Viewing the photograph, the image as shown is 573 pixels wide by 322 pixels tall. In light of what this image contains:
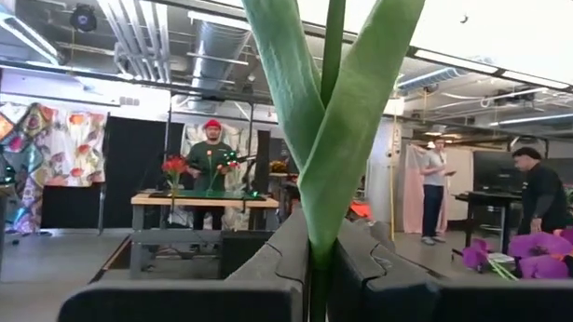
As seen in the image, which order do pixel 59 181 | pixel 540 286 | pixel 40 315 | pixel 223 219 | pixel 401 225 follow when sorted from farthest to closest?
pixel 401 225 > pixel 59 181 > pixel 223 219 > pixel 40 315 > pixel 540 286

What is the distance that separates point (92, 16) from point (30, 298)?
11.239ft

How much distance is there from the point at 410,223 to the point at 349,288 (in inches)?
217.72

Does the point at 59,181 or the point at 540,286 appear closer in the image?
the point at 540,286

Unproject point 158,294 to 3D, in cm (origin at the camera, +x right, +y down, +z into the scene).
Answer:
(-1.5, 1.6, 3.4)

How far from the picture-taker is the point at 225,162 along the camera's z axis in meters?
3.218

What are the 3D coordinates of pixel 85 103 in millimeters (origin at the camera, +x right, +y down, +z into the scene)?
(-2942, -836, 4374)

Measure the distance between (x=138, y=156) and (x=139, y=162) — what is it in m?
0.083

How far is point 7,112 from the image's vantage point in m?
3.859

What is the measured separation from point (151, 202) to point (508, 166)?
387.5 cm

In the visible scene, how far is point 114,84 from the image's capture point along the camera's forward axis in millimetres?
4616

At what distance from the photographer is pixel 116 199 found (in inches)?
168.76

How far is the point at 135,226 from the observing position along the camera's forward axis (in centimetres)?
247.2

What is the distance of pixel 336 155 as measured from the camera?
0.075 meters

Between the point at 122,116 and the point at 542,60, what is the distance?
539.2cm

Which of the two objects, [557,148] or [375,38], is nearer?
[375,38]

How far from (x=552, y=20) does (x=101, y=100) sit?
5664 mm

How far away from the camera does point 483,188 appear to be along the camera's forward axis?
11.878ft

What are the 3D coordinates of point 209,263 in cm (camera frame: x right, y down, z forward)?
(-78.5, 104.3, 303.0)

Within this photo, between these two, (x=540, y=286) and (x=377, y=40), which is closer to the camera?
(x=540, y=286)

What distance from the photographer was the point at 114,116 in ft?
14.150

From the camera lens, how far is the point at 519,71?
10.684 ft

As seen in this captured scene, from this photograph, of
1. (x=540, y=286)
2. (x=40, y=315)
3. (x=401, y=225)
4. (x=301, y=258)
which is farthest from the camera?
(x=401, y=225)
